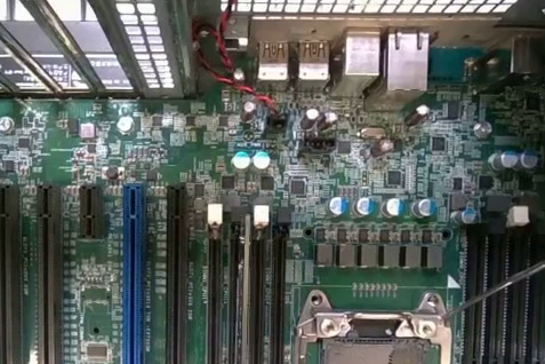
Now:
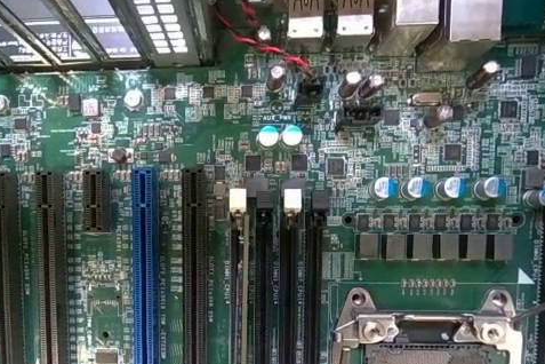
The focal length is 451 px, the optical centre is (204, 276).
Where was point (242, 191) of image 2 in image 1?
[219, 206]
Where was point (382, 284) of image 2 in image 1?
[336, 287]
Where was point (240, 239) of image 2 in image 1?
[217, 247]
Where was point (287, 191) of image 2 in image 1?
[257, 207]
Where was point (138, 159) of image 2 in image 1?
[129, 176]
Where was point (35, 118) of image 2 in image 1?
[37, 138]
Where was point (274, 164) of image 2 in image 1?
[246, 184]
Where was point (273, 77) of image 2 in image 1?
[246, 111]
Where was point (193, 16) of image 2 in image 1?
[180, 57]
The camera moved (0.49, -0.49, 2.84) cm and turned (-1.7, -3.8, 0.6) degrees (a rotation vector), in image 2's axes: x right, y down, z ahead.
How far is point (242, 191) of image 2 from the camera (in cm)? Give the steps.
In image 1: (219, 206)
Lens distortion: small
Corrected for the turn = (219, 206) rotated by (1.7, 3.8, -0.6) degrees = (248, 192)
Parallax in x = 248 - 242 = 6 px, too small to triangulate
Estimated depth ≈ 17.1 cm
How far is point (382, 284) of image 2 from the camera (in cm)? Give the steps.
In image 1: (336, 287)
Lens distortion: small
Corrected for the turn = (336, 287) rotated by (1.7, 3.8, -0.6) degrees = (369, 272)
Parallax in x = 369 - 382 = -13 px
Pixels from centre = 369 - 204 = 165 px
Depth = (focal length · move right - pixels from centre · move ahead) / parallax = (451 · 0.49 - 165 · 2.84) / (-13) = (220.99 - 468.6) / (-13) = -247.61 / (-13) = 19.0 cm
